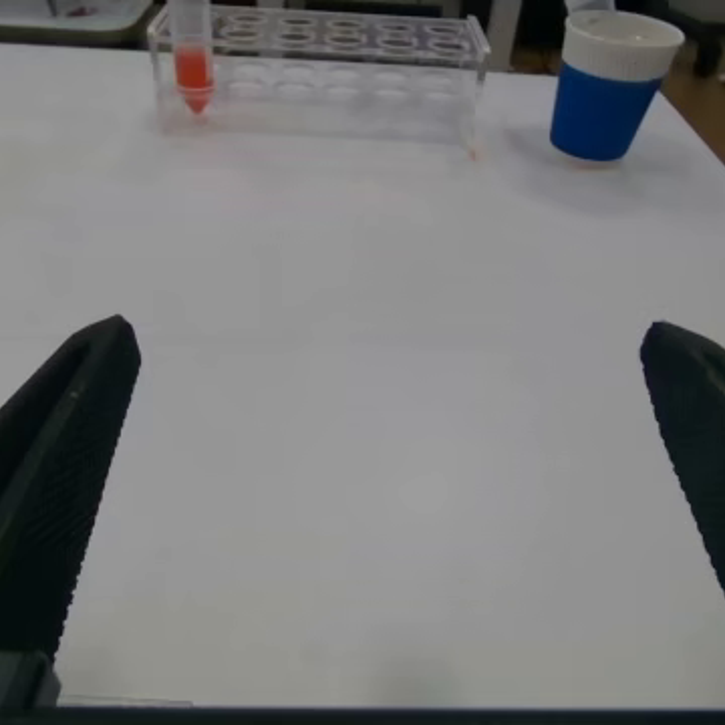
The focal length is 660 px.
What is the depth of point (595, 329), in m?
0.355
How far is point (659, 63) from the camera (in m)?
0.428
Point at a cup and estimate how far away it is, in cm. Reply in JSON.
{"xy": [621, 47], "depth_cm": 41.9}
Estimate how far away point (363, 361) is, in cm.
32.8
